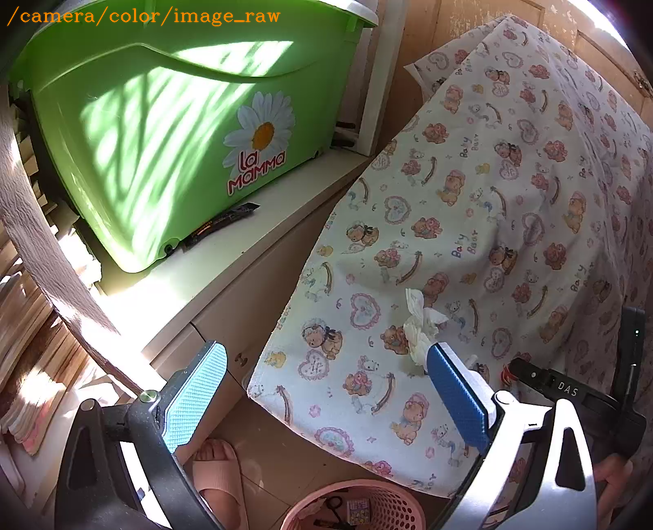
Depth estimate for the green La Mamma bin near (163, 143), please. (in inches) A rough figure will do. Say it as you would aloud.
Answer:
six inches
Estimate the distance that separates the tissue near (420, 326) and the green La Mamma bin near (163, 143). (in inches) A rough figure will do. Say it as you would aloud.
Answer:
eleven inches
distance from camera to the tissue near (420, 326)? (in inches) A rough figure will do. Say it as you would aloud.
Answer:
nine inches
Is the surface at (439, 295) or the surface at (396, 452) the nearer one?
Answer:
the surface at (396, 452)
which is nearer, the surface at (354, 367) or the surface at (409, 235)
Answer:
the surface at (354, 367)
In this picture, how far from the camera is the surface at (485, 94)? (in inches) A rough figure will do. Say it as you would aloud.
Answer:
nine inches
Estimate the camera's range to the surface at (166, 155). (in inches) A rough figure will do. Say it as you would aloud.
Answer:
six inches
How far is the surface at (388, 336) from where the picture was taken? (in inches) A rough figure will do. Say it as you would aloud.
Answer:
nine inches
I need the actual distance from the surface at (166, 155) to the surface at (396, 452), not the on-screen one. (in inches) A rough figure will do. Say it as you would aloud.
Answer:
twelve inches
